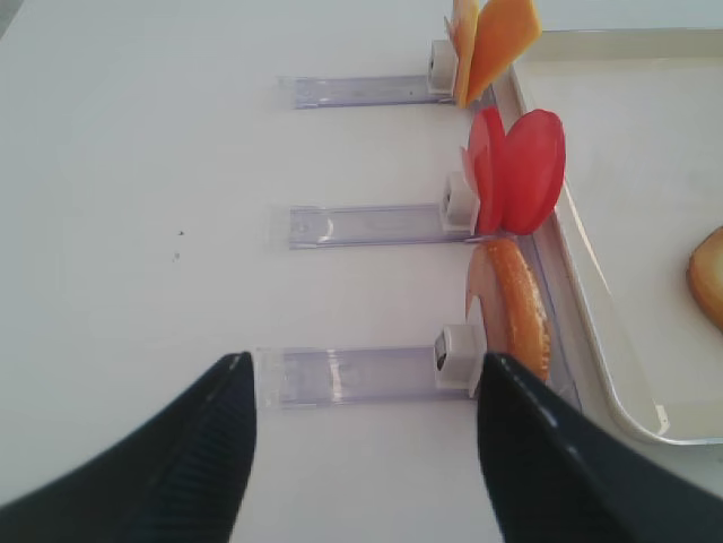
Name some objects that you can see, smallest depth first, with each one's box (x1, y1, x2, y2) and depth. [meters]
- toy bread bun: [467, 239, 551, 380], 0.242 m
- clear plastic rail: [256, 346, 469, 408], 0.329 m
- red toy tomato slice: [495, 110, 566, 234], 0.337 m
- red toy tomato slice: [469, 107, 505, 234], 0.344 m
- clear plastic rail: [288, 204, 480, 249], 0.398 m
- orange toy cheese slice: [447, 0, 479, 104], 0.431 m
- white tray: [513, 29, 723, 445], 0.463 m
- clear plastic rail: [279, 75, 496, 109], 0.490 m

